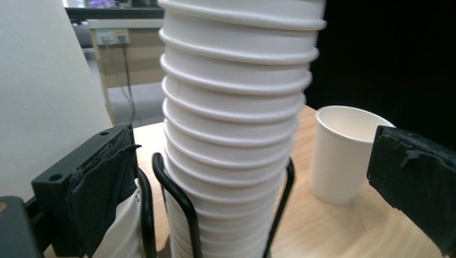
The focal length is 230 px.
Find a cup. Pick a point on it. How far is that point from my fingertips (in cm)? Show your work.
Where the fingertips would meet: at (248, 133), depth ≈ 11.2 cm
Cup: at (348, 124), depth ≈ 30.7 cm
Forward = object depth - fingertip depth = 30.7 - 11.2 = 19.5 cm
Right of the fingertips ≈ 15.0 cm
Down from the fingertips ≈ -0.9 cm
Straight-line distance = √(forward² + right² + down²) = √(19.5² + 15.0² + (-0.9)²) = 24.6 cm
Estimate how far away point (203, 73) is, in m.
0.106
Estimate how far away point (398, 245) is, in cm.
25.9
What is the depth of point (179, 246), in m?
0.182
